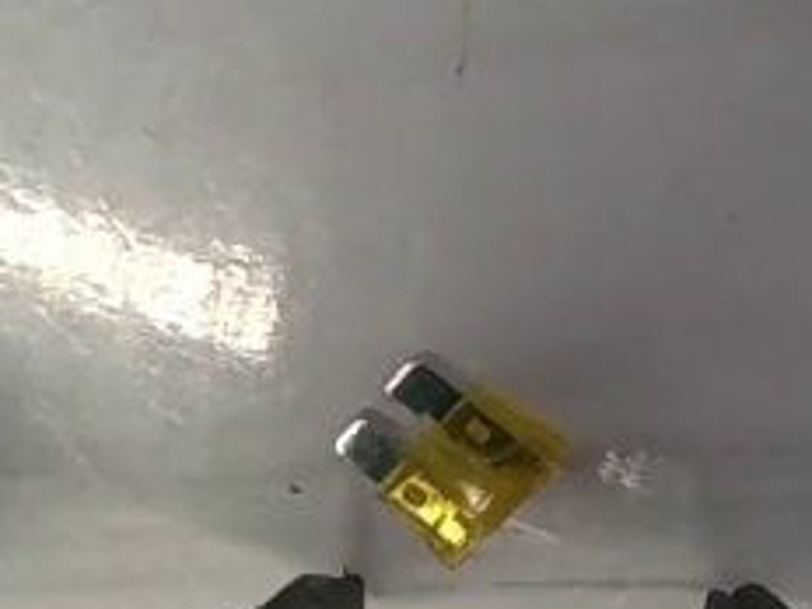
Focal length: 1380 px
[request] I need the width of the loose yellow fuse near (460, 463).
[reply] 0.7in
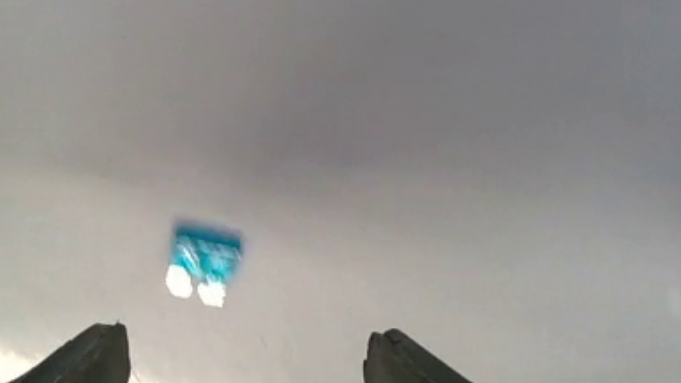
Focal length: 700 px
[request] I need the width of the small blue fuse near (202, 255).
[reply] 0.7in
